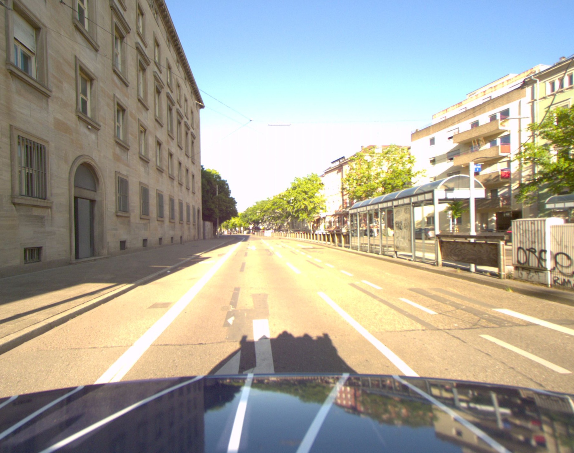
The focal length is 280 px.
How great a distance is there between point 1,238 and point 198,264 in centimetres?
768

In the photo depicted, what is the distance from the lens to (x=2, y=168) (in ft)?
24.4

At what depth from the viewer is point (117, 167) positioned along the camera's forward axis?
14.6 m

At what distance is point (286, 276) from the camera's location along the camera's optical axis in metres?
10.0

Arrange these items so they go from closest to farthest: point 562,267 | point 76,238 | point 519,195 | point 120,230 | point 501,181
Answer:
point 562,267 → point 76,238 → point 120,230 → point 519,195 → point 501,181

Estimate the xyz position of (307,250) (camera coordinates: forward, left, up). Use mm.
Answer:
(20377, -1250, -1728)

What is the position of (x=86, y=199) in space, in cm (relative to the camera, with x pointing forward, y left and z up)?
(1198, 936, 125)

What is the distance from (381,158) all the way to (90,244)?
1560 inches

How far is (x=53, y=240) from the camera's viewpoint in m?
9.41

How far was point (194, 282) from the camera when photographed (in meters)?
8.91

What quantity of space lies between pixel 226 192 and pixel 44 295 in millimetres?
56037

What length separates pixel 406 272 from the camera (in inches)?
406

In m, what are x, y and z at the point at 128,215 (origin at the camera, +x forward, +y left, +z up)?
(15.57, 9.41, 0.64)

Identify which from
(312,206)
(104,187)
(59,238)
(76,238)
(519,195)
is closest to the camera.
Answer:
(59,238)

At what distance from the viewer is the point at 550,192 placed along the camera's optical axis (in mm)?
28047

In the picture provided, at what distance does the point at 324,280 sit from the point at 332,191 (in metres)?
61.6

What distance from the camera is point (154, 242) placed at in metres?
20.0

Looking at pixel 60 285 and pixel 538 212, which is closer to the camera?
pixel 60 285

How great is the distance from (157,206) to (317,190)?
4800cm

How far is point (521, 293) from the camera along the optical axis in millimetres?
6819

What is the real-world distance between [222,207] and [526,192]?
4249 centimetres

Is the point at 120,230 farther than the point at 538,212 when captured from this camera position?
No

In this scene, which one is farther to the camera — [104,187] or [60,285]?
[104,187]
